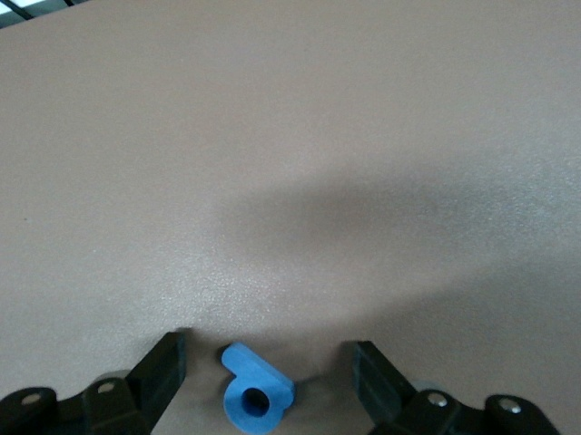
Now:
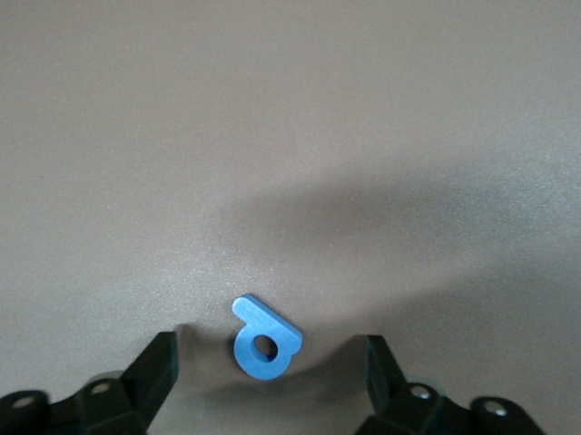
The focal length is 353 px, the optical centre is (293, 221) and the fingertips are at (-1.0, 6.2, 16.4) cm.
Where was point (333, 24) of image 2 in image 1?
[327, 39]
